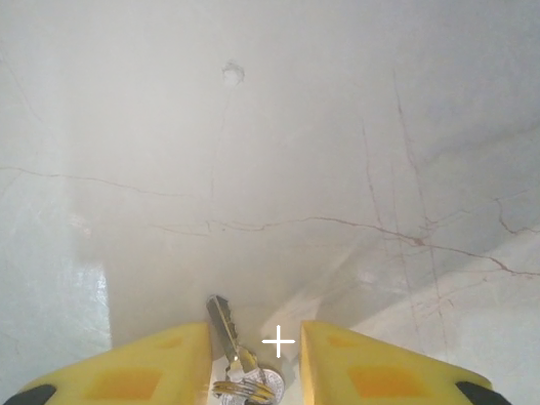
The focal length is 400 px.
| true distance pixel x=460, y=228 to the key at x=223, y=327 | 58 mm. |
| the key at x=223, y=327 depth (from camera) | 92 mm. |
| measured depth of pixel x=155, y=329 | 91 mm. |
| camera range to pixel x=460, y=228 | 92 mm. |
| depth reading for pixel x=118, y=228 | 82 mm. |
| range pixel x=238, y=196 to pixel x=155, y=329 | 37 mm. |
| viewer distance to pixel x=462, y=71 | 80 mm. |
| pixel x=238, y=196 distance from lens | 83 mm. |
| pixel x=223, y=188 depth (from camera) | 82 mm. |
